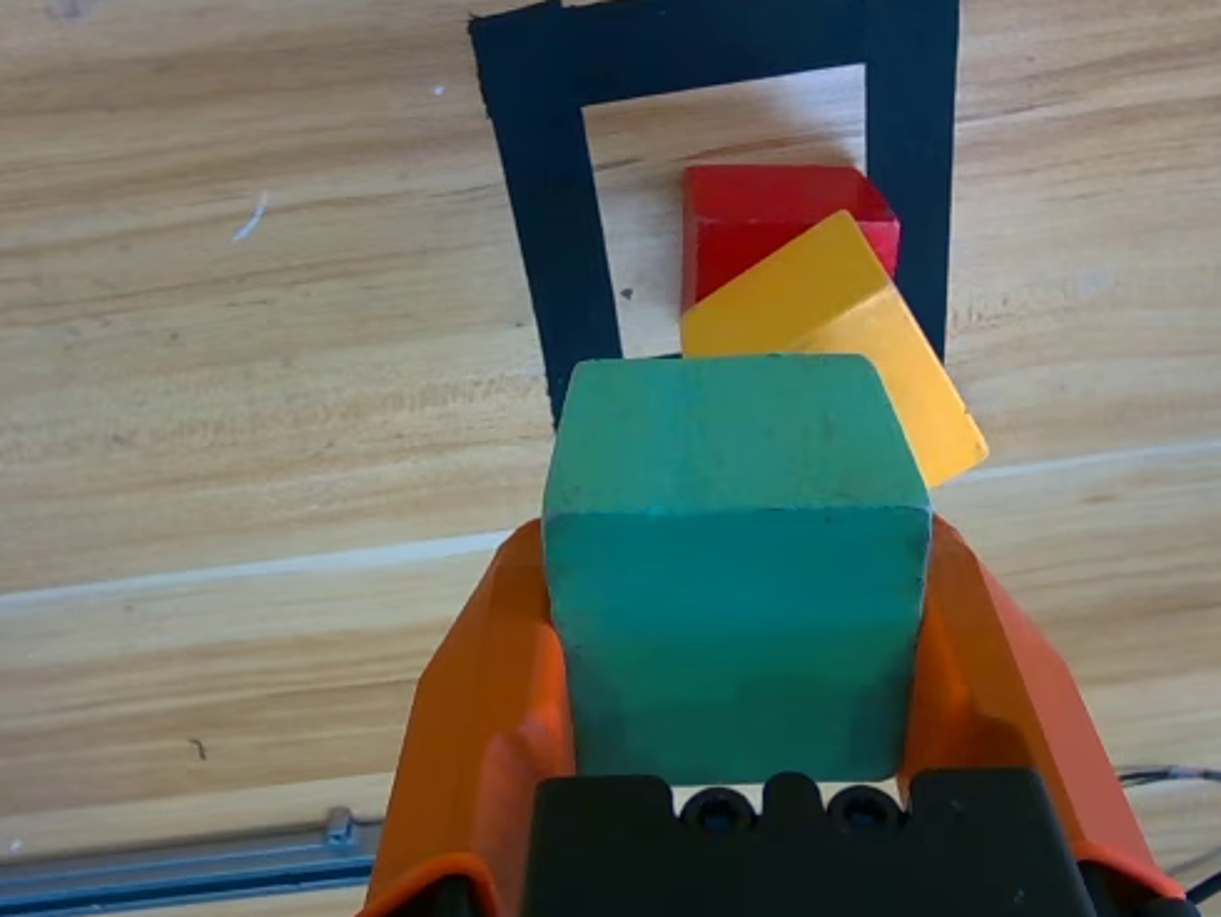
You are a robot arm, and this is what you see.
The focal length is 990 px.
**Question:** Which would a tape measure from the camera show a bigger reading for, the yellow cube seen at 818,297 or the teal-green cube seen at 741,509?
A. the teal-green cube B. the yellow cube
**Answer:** B

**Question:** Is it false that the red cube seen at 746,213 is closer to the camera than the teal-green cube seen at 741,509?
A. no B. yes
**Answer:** B

